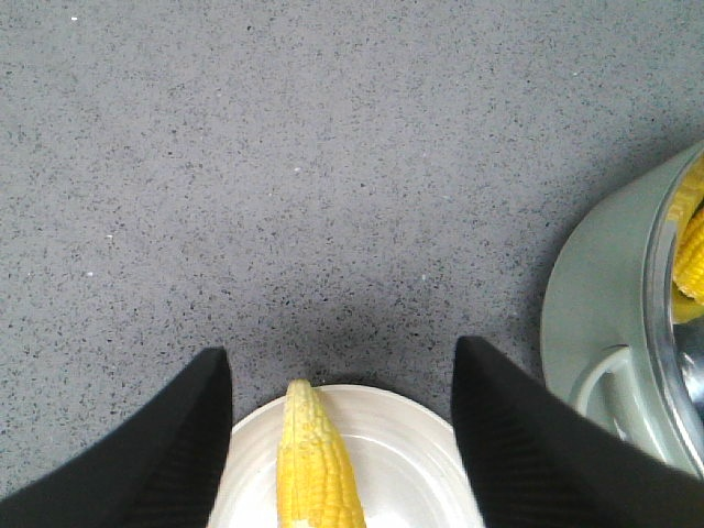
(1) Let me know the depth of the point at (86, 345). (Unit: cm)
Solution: 35.6 cm
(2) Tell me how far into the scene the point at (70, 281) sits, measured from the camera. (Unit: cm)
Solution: 36.8 cm
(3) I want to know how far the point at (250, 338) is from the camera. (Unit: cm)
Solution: 35.9 cm
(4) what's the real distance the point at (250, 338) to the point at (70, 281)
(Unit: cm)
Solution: 12.7 cm
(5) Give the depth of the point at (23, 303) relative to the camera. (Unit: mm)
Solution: 363 mm
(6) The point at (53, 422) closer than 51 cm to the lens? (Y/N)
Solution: Y
